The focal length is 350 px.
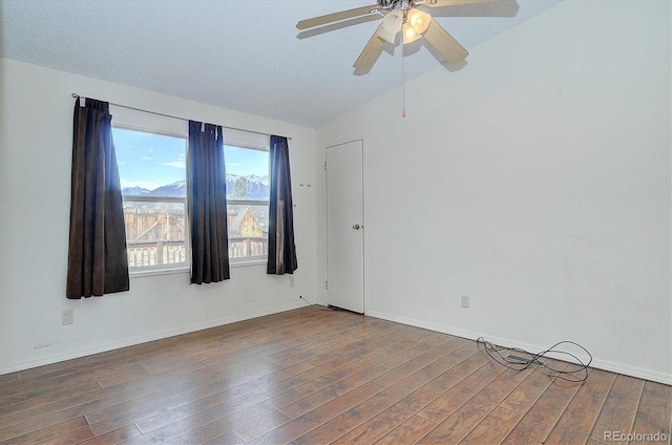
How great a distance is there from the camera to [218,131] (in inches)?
150

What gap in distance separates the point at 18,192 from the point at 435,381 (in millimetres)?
3483

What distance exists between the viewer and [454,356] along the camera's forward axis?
295cm

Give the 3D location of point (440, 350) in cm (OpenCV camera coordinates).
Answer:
(93, 114, 310)

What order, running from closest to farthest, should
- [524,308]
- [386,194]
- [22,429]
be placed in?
[22,429] < [524,308] < [386,194]

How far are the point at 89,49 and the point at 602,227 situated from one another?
4167 millimetres

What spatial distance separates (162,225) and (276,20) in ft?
7.28

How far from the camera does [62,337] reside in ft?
9.52

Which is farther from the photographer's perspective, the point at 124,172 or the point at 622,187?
the point at 124,172

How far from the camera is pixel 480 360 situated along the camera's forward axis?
9.36 ft

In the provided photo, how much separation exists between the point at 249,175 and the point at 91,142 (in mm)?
1653

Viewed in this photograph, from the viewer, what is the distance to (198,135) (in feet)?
11.9

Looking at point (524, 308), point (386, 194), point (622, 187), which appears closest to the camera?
point (622, 187)

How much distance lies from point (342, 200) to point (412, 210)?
1.03m

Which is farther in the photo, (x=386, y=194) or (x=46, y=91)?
(x=386, y=194)

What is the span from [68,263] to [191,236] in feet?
3.39

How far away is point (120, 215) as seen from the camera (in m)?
3.09

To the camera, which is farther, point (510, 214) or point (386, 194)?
point (386, 194)

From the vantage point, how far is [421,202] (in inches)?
147

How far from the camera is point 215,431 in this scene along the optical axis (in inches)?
74.9

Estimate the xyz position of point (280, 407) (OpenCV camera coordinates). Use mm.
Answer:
(-342, 1149, 2150)

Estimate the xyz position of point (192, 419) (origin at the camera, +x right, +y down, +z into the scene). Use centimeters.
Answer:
(-84, 115, 202)

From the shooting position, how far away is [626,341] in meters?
2.56
